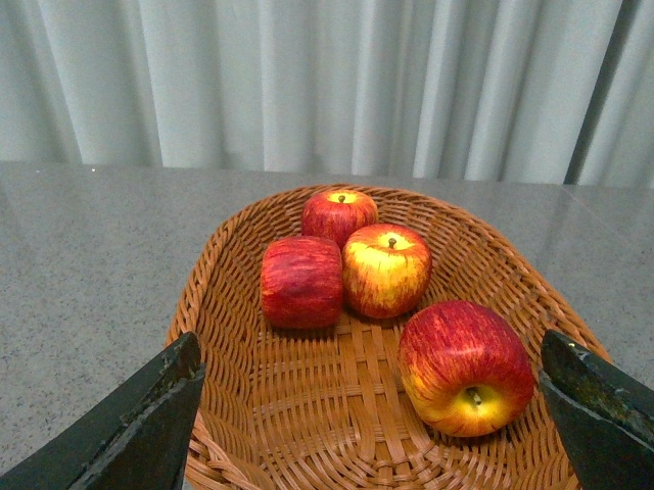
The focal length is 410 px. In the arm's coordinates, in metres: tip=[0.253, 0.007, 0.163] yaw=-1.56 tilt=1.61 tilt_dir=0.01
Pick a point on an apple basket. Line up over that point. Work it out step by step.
Apple basket: pixel (234, 295)
Where the gripper would land: below the image
Gap right in the image ~ -0.075 m
Gap up in the image ~ 0.177 m
Image right, in the arm's axes = (cos(yaw), sin(yaw)) = (cos(-1.56), sin(-1.56)) = (0.011, -1.000)
Image up, in the arm's axes = (-sin(yaw), cos(yaw)) = (1.000, 0.011)
Move = gap right * image right + gap up * image up = -0.075 * (0.011, -1.000) + 0.177 * (1.000, 0.011) = (0.176, 0.077) m
Goal = tip + move = (0.253, 0.007) + (0.176, 0.077) = (0.429, 0.084) m
Distance to move = sqrt(0.176**2 + 0.077**2) = 0.192 m
Already lined up (within 0.02 m)? 0.192 >= 0.02, so no
